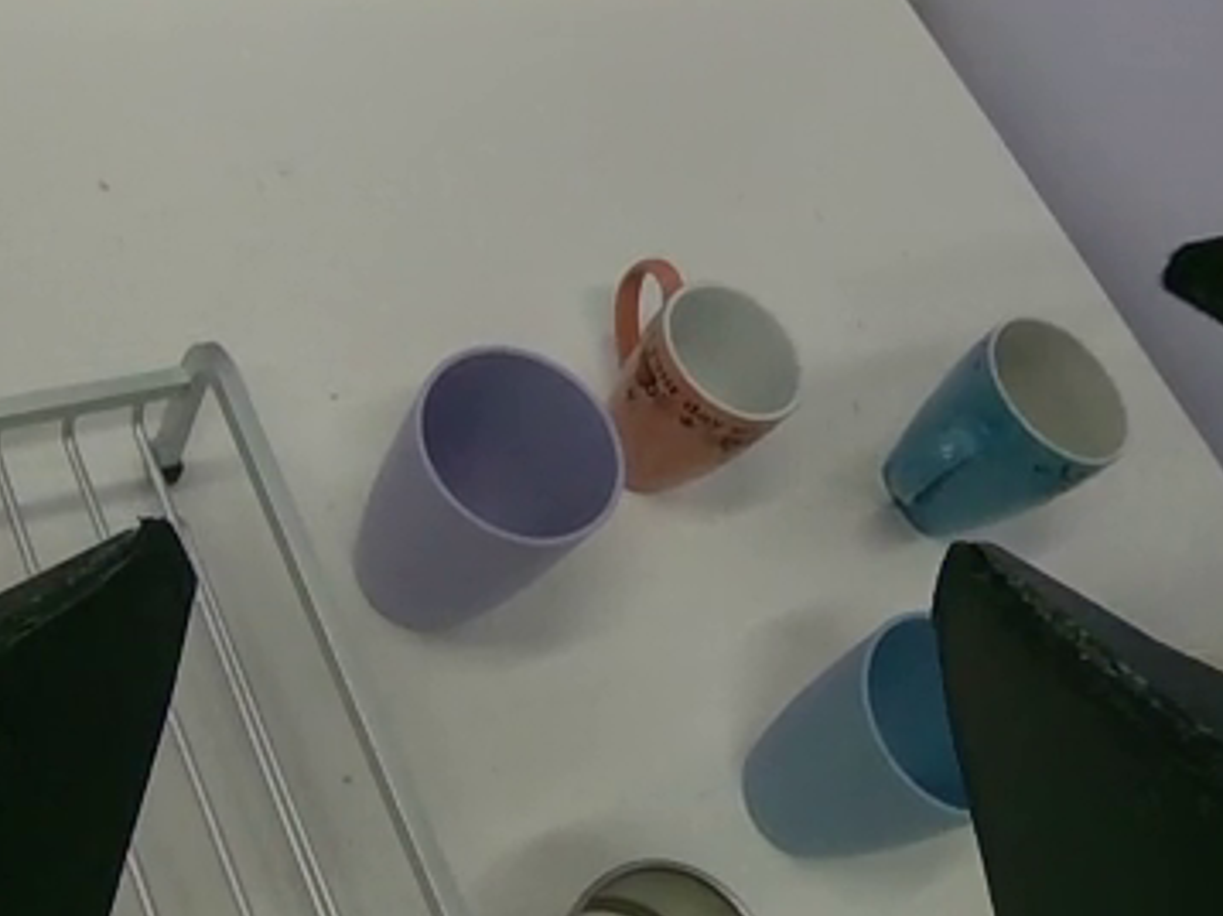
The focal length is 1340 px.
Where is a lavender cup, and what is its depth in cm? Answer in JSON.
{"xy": [503, 463], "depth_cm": 51.4}
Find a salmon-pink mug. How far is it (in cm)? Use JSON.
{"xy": [732, 398], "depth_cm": 59.4}
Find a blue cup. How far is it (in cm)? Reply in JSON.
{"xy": [1019, 422], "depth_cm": 59.7}
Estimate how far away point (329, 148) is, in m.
0.635
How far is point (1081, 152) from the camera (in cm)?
92.9
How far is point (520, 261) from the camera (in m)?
0.653
